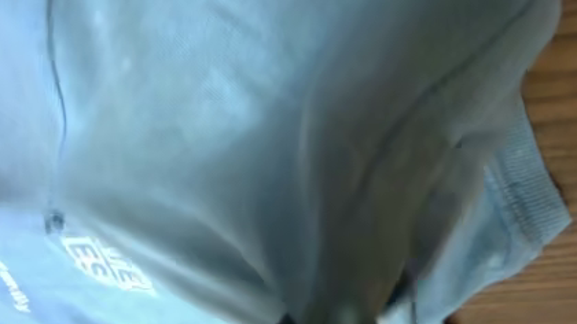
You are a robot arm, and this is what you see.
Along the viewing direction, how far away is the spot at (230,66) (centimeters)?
Roughly 15.5 centimeters.
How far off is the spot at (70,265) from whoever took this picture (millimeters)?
Roughly 238 millimeters.
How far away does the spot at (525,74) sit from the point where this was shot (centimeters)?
Roughly 13.5 centimeters.
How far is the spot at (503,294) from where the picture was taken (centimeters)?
Roughly 18.0 centimeters.
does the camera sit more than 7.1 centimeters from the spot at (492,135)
Yes.
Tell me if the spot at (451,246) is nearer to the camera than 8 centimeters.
No.
